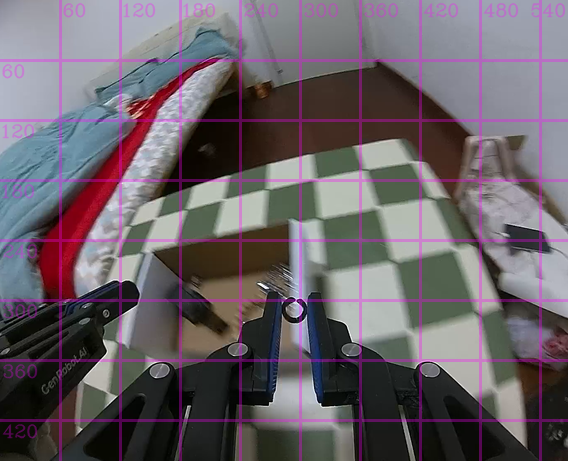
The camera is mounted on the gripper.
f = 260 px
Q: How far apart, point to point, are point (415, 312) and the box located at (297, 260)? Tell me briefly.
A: As the crow flies, point (415, 312) to the box located at (297, 260) is 0.126 m.
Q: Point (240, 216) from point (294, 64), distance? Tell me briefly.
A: The segment joining point (240, 216) and point (294, 64) has a length of 2.015 m.
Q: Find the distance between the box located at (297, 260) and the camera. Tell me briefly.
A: From where the picture was taken, the box located at (297, 260) is about 0.204 m away.
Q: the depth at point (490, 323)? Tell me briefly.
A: Point (490, 323) has a depth from the camera of 0.173 m.
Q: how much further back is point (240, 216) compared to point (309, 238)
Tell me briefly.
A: The difference in camera distance, point (240, 216) minus point (309, 238), is 0.061 m.
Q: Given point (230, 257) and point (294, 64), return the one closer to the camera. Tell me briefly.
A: From the camera's viewpoint, the closer of point (230, 257) and point (294, 64) is point (230, 257).
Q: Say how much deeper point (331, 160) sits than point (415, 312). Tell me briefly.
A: The depth gap between point (415, 312) and the farther point (331, 160) is 0.178 m.
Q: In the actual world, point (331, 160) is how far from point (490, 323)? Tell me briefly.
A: Measured point to point, point (331, 160) and point (490, 323) are 0.317 m apart.
